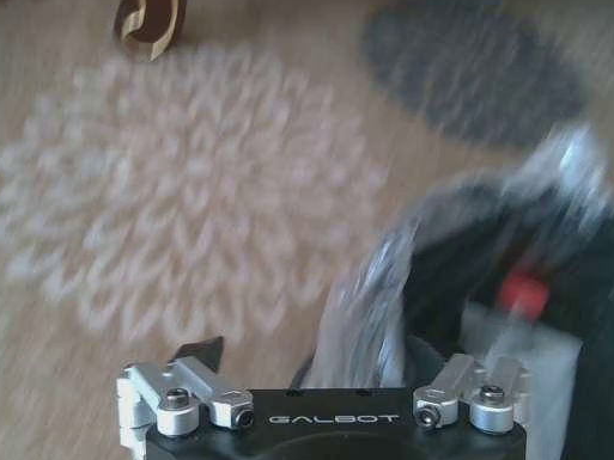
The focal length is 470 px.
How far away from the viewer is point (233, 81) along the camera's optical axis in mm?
644

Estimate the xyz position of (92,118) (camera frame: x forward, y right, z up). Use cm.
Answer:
(57.0, -26.3, 13.6)

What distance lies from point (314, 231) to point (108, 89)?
0.327m

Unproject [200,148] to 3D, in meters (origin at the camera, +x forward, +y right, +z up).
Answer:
(0.573, -0.130, 0.099)

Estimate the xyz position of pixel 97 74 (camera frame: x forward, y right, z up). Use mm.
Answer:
(611, -275, 204)

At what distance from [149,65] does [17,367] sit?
0.417 metres

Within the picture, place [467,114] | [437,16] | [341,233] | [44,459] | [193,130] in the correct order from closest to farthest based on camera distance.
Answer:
[44,459] < [341,233] < [193,130] < [467,114] < [437,16]

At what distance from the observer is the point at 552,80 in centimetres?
76.2

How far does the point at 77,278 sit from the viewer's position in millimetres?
460

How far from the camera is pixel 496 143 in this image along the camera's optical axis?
0.662 metres

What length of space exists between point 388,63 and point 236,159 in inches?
11.89

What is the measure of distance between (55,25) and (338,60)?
40.1 cm

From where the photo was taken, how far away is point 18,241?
1.542ft

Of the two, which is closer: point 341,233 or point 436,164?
point 341,233

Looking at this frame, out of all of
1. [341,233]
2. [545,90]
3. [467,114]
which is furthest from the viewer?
[545,90]

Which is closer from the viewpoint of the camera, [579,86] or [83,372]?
[83,372]

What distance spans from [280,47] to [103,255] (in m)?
0.406

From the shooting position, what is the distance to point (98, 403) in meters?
0.402

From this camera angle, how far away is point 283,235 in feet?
1.727

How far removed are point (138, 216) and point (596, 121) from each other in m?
0.676

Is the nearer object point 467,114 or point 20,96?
point 20,96

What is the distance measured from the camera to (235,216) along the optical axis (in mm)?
530

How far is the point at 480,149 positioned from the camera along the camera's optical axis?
2.138 feet
